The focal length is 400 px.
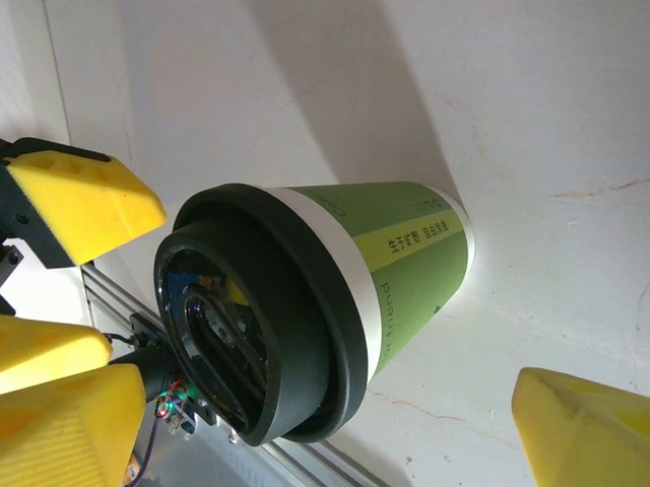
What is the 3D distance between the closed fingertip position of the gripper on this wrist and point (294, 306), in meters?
0.022

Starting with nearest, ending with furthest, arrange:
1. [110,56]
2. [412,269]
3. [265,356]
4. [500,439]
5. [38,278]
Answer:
[265,356] → [412,269] → [500,439] → [110,56] → [38,278]

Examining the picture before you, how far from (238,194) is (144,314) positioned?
0.480 metres

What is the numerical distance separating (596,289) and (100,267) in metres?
0.647

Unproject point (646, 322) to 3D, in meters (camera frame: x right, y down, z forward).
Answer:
(0.124, 0.030, 0.152)

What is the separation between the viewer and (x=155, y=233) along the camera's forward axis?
444 mm

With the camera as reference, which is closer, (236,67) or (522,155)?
(522,155)

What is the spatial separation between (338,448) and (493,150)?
24.5 cm

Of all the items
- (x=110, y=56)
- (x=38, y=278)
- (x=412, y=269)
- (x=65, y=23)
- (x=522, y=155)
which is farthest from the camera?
(x=38, y=278)

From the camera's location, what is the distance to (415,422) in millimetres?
244

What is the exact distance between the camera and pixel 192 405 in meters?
0.470

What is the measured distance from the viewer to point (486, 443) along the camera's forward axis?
213 millimetres

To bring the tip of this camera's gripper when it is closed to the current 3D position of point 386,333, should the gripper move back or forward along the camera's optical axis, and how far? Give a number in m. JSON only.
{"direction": "forward", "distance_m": 0.030}

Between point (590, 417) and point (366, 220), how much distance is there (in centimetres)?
8.1

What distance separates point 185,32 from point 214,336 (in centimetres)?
28.0

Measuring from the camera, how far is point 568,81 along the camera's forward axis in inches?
5.94

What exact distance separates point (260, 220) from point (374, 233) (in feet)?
0.131

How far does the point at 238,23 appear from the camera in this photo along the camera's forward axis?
0.270m

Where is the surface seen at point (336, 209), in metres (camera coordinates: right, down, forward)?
(0.004, -0.011, 0.128)

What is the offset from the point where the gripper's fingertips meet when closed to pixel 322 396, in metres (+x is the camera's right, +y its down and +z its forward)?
(-0.002, 0.010, 0.019)

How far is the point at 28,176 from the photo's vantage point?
0.166m

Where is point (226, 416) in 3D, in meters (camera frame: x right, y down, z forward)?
(-0.032, 0.058, 0.132)

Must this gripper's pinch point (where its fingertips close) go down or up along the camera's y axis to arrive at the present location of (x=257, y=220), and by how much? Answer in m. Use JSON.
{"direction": "up", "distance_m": 0.040}

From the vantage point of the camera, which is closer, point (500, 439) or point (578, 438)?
point (578, 438)

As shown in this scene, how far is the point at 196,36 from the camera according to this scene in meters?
0.307

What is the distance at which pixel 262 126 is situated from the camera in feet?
0.912

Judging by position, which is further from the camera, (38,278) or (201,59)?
(38,278)
